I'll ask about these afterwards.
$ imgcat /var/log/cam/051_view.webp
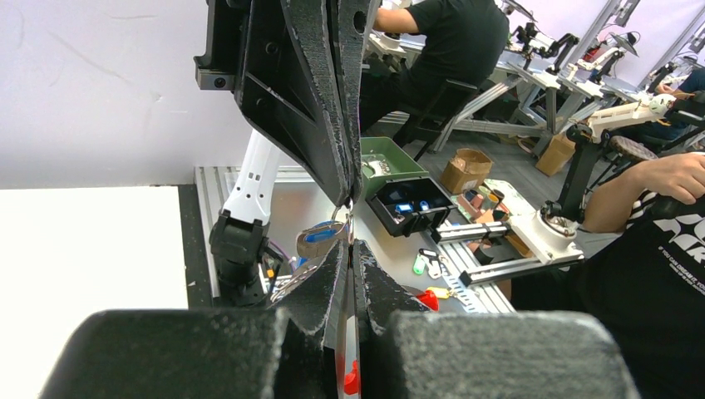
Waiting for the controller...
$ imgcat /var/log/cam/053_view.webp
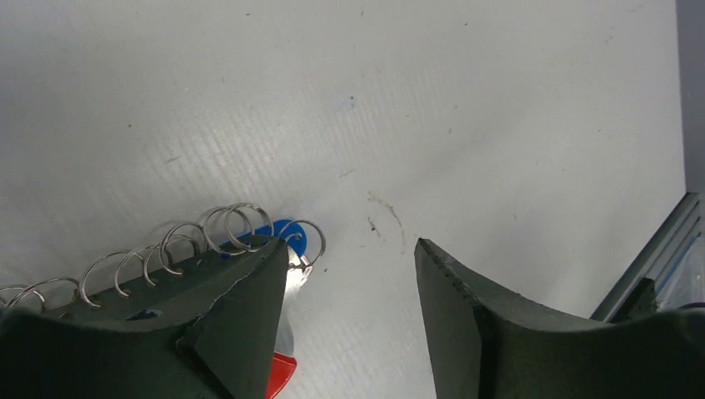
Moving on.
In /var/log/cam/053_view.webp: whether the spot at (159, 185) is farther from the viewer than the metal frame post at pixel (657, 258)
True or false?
false

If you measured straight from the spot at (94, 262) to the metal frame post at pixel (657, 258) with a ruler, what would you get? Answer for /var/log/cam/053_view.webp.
60.0 cm

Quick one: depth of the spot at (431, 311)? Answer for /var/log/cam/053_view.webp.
11.9 cm

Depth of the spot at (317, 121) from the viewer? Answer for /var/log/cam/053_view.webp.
18.4 cm

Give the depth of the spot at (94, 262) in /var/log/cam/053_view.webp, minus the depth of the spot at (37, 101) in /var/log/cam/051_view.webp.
-45.7 cm

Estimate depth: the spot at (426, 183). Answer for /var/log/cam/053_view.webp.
22.9 cm

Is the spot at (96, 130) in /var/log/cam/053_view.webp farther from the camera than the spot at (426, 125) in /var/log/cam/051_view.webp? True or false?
false

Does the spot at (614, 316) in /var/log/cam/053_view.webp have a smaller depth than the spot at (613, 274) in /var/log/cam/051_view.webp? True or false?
true

